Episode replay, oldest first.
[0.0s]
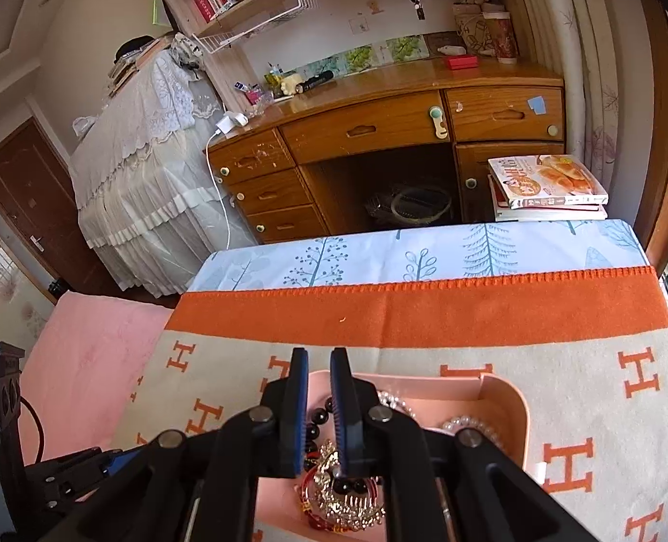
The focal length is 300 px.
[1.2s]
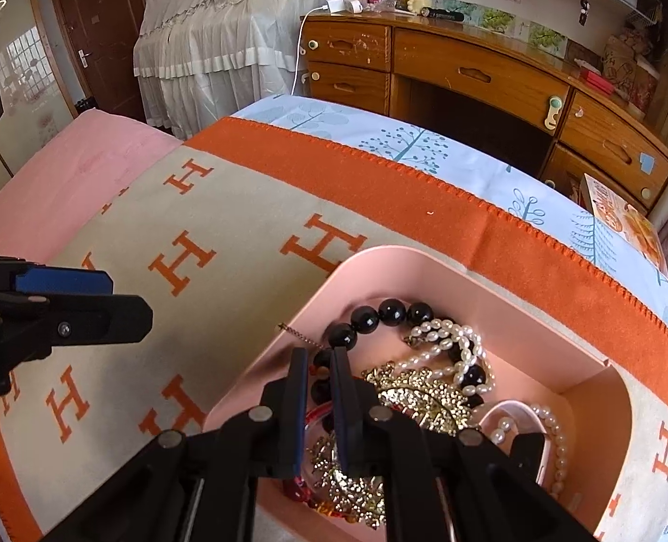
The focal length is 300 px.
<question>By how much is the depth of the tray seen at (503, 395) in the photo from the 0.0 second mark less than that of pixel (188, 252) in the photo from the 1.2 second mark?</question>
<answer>3.9 centimeters</answer>
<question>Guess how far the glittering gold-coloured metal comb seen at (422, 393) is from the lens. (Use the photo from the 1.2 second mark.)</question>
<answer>12.3 centimeters</answer>
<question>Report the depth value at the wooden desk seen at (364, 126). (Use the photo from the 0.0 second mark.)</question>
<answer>74.6 centimeters</answer>
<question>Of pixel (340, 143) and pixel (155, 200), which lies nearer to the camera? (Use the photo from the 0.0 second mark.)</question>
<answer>pixel (340, 143)</answer>
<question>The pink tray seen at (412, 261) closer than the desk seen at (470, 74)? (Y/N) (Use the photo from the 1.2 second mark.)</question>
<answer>Y</answer>
